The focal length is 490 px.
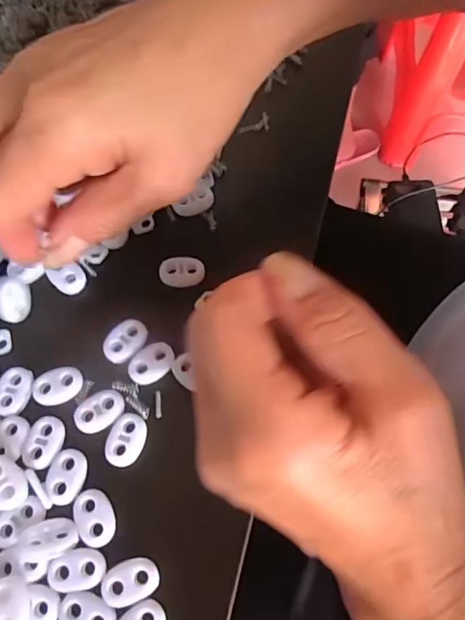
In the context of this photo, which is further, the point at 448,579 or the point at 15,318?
the point at 15,318

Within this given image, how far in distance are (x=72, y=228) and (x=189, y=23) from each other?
87mm

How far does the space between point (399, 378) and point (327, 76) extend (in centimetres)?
19.6

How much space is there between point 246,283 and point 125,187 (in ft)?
0.22

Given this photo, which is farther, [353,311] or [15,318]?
[15,318]

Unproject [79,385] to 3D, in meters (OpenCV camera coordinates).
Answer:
(-0.071, 0.035, 0.230)

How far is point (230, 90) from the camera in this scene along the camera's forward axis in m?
0.19

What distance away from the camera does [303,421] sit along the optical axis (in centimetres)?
13.2

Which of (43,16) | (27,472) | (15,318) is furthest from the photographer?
(43,16)

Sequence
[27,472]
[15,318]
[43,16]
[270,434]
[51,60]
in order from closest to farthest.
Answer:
1. [270,434]
2. [51,60]
3. [27,472]
4. [15,318]
5. [43,16]

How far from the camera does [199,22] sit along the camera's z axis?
0.17 metres

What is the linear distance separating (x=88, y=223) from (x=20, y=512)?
0.405 feet

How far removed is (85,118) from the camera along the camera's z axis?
163mm

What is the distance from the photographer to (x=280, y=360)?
0.14 meters

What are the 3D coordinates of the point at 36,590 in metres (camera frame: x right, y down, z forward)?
(-0.078, 0.112, 0.195)

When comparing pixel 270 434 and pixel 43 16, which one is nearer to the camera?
pixel 270 434

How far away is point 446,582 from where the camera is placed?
0.476 ft

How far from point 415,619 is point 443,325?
0.771 ft

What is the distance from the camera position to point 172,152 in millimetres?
184

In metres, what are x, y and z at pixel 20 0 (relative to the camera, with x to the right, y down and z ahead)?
(-0.139, -0.203, 0.335)

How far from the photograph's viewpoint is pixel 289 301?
0.503 ft

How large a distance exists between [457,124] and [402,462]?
1162 millimetres

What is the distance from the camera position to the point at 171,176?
189 millimetres
